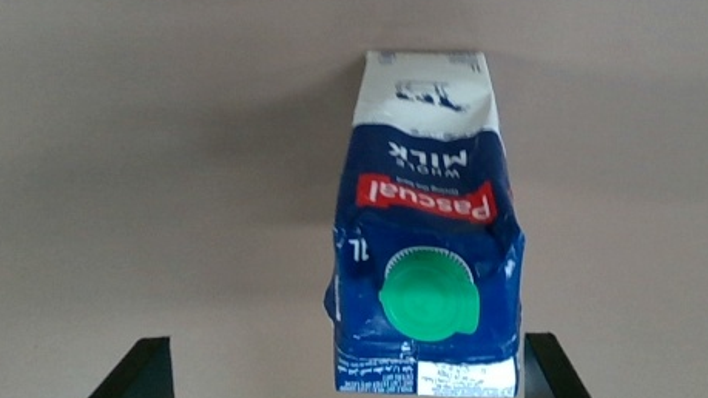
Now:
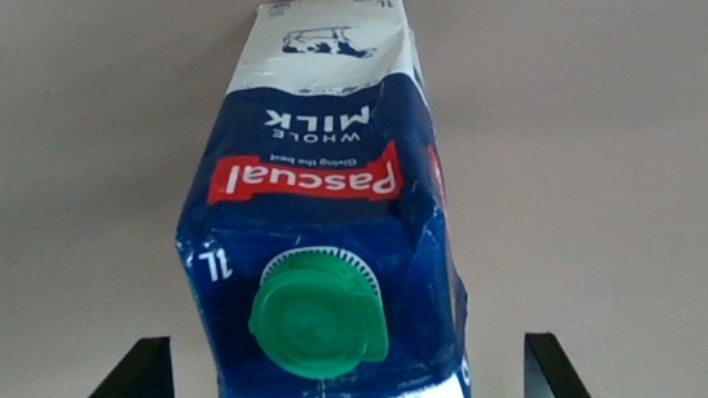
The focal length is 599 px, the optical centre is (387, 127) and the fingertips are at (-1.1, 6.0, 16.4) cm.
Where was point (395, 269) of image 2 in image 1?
[486, 272]
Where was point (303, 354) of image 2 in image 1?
[413, 321]
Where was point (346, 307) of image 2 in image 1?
[452, 292]
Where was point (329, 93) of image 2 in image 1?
[434, 137]
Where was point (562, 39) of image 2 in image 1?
[614, 116]
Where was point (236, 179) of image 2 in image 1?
[376, 191]
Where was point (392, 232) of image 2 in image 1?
[487, 246]
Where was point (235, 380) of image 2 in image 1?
[355, 334]
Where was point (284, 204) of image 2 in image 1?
[410, 214]
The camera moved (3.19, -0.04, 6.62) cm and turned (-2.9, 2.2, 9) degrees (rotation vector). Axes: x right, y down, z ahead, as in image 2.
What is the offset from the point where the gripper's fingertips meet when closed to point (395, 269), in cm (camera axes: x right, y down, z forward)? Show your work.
Match in image 1: (486, 272)
Lens distortion: small
Corrected for the turn = (486, 272) rotated by (2.9, -2.2, -9) degrees = (480, 224)
Parallax in x = 480 - 395 = 85 px
Pixels from centre = 480 - 387 = 93 px
Depth = (focal length · move right - pixels from centre · move ahead) / parallax = (599 · 3.19 - 93 · 6.62) / 85 = (1910.81 - 615.66) / 85 = 1295.15 / 85 = 15.2 cm
Right of the camera = (x - centre x) · depth / focal length = (395 - 387) · 15.2 / 599 = 0.2 cm
Down from the camera = (y - centre y) · depth / focal length = (269 - 127) · 15.2 / 599 = 3.6 cm
From the fingertips = (right, down, depth) - fingertips = (0.2, 3.6, 15.2) - (-1.1, 6.0, 16.4) = (1.3, -2.4, -1.2) cm
If I closed now, would that point be between the fingertips? no
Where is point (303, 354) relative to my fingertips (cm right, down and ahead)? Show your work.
Match in image 1: (413, 321)
Lens distortion: small
Corrected for the turn = (413, 321) rotated by (2.9, -2.2, -9) degrees = (417, 283)
Parallax in x = 417 - 303 = 114 px
Pixels from centre = 417 - 387 = 30 px
Depth = (focal length · move right - pixels from centre · move ahead) / parallax = (599 · 3.19 - 30 · 6.62) / 114 = (1910.81 - 198.6) / 114 = 1712.21 / 114 = 15.0 cm
Right of the camera = (x - centre x) · depth / focal length = (303 - 387) · 15.0 / 599 = -2.1 cm
Down from the camera = (y - centre y) · depth / focal length = (354 - 127) · 15.0 / 599 = 5.7 cm
From the fingertips = (right, down, depth) - fingertips = (-2.1, 5.7, 15.0) - (-1.1, 6.0, 16.4) = (-1.0, -0.3, -1.4) cm
If I closed now, would that point be between the fingertips? yes
